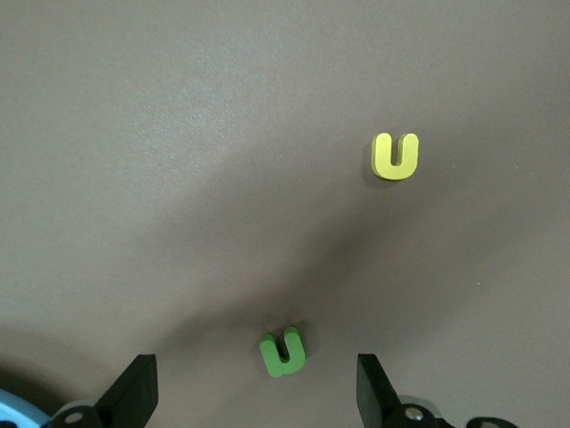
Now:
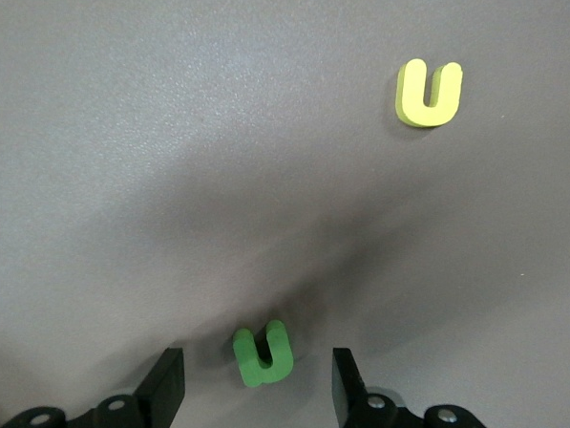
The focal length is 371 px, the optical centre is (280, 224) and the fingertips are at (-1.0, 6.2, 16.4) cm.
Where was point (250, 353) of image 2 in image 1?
[273, 351]
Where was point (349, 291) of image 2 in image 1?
[346, 301]
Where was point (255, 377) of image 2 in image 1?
[277, 370]
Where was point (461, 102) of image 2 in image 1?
[418, 163]
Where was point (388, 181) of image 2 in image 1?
[369, 216]
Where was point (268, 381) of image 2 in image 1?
[287, 372]
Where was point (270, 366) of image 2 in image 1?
[288, 361]
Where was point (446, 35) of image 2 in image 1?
[405, 113]
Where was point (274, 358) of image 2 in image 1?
[291, 355]
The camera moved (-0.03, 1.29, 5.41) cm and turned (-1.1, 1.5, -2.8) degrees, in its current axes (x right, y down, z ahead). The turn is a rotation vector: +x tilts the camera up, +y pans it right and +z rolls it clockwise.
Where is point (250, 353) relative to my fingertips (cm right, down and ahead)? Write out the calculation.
Same point in image 1: (273, 351)
Lens distortion: small
Corrected for the turn = (273, 351) rotated by (1.1, -1.5, 2.8) degrees = (257, 342)
Disparity in y = 342 - 353 = -11 px
Pixels from centre = 342 - 224 = 118 px
Depth = (focal length * move down - pixels from centre * move ahead) / disparity = (371 * 1.29 - 118 * 5.41) / (-11) = (478.59 - 638.38) / (-11) = -159.79 / (-11) = 14.5 cm
Right of the camera = (x - centre x) * depth / focal length = (250 - 280) * 14.5 / 371 = -1.2 cm
Down from the camera = (y - centre y) * depth / focal length = (353 - 224) * 14.5 / 371 = 5.0 cm
Offset = (right, down, depth) - fingertips = (-1.2, 5.0, 14.5) - (-1.0, 6.2, 16.4) = (-0.2, -1.2, -1.9) cm
Between the fingers? maybe
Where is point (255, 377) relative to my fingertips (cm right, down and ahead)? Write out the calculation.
Same point in image 1: (277, 370)
Lens distortion: small
Corrected for the turn = (277, 370) rotated by (1.1, -1.5, 2.8) degrees = (260, 361)
Disparity in y = 361 - 377 = -16 px
Pixels from centre = 361 - 224 = 137 px
Depth = (focal length * move down - pixels from centre * move ahead) / disparity = (371 * 1.29 - 137 * 5.41) / (-16) = (478.59 - 741.17) / (-16) = -262.58 / (-16) = 16.4 cm
Right of the camera = (x - centre x) * depth / focal length = (255 - 280) * 16.4 / 371 = -1.1 cm
Down from the camera = (y - centre y) * depth / focal length = (377 - 224) * 16.4 / 371 = 6.8 cm
Offset = (right, down, depth) - fingertips = (-1.1, 6.8, 16.4) - (-1.0, 6.2, 16.4) = (-0.1, 0.6, 0.0) cm
Between the fingers? yes
